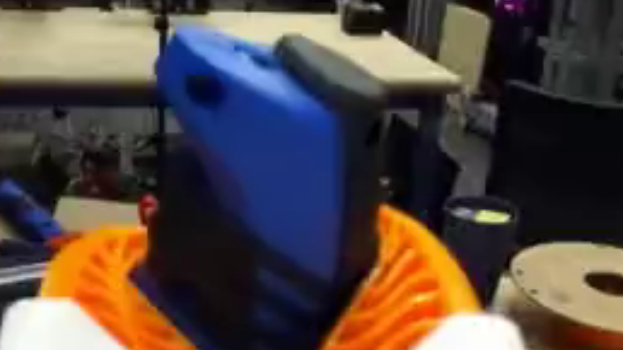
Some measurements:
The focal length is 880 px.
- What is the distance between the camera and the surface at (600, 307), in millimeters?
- approx. 914 millimeters
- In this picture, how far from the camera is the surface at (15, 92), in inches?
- approx. 86.6 inches
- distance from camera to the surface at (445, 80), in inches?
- approx. 106.6 inches
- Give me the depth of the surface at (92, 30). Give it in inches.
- approx. 111.4 inches
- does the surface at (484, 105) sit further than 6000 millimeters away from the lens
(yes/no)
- no
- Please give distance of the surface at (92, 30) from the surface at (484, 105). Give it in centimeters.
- approx. 248.2 centimeters
